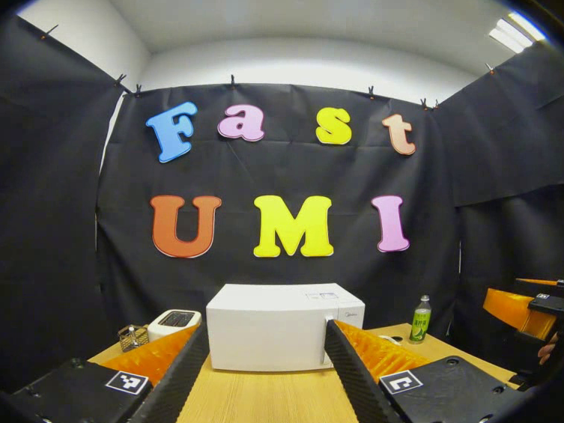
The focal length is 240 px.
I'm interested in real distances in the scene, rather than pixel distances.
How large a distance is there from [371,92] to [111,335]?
6.485ft

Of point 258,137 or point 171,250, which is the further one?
point 258,137

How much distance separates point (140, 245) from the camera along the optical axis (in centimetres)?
86.8

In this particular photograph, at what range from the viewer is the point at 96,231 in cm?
81.0

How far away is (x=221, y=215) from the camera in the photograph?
37.94 inches

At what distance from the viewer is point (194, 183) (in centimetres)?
97.2

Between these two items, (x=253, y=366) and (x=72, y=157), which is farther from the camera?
(x=72, y=157)

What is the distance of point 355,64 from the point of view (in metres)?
1.37

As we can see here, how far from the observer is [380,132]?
111.1cm

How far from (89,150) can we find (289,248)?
39.79 inches

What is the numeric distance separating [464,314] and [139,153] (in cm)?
178.8

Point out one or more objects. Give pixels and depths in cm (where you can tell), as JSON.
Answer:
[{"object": "small wire basket", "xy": [133, 336]}, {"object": "wooden table", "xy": [259, 421]}, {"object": "white microwave oven", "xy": [281, 327], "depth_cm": 50.7}]

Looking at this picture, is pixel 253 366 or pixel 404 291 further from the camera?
pixel 404 291

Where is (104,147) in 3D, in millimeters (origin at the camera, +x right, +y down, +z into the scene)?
(-825, -357, 862)

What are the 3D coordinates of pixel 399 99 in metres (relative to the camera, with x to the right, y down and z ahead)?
(0.702, -0.758, 1.159)

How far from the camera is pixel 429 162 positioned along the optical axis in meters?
1.08

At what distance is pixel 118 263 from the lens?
2.725 ft

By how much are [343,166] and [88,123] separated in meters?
1.20
